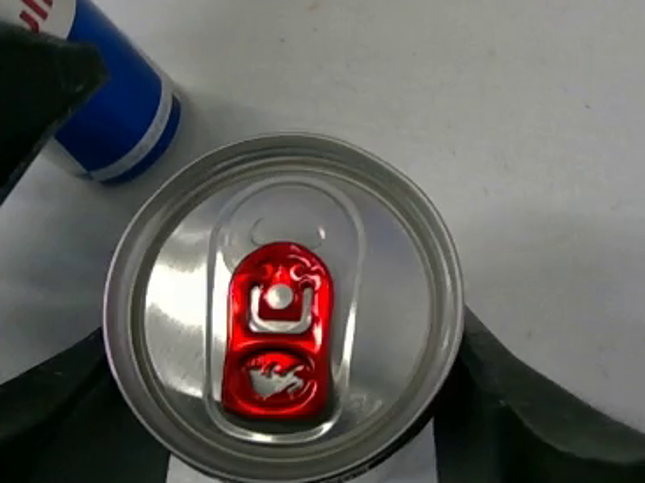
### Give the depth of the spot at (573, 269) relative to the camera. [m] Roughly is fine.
0.22m

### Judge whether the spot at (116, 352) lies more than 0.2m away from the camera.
No

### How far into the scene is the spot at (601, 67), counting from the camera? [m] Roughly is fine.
0.23m

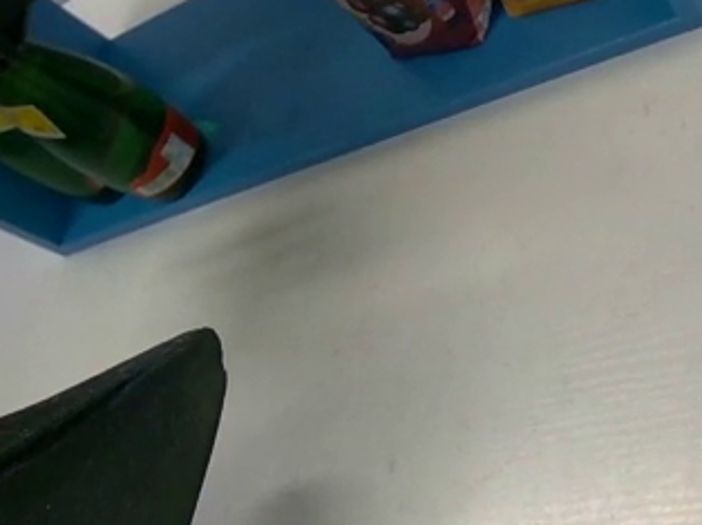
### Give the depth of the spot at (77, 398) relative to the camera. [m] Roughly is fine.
0.12m

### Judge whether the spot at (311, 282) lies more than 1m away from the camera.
No

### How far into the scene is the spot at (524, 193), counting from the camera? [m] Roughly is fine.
0.45m

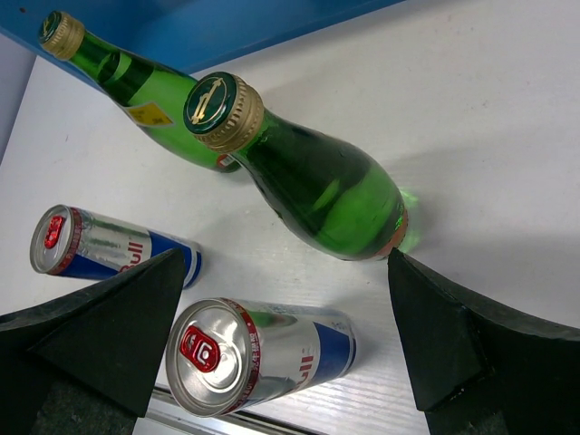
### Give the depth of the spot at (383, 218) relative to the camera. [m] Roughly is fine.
0.21m

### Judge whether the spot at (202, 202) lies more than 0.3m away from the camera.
Yes

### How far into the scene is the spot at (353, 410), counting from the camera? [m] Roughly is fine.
0.25m

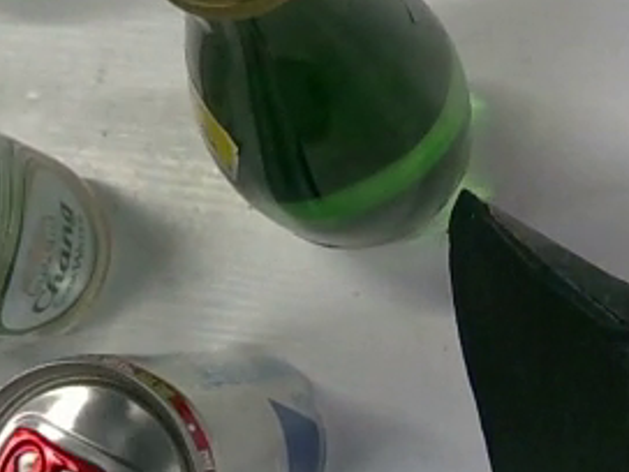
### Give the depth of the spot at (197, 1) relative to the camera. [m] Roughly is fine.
0.13m

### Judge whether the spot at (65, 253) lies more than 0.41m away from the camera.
No

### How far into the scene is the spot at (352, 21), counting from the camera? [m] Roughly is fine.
0.16m

